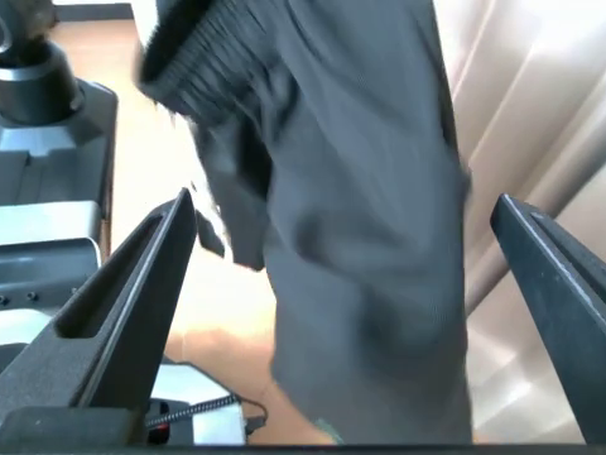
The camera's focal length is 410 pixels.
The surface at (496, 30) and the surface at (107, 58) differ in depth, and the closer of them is the surface at (496, 30).
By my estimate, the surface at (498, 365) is 1.035 m from the camera.
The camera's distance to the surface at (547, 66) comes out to 0.662 m.
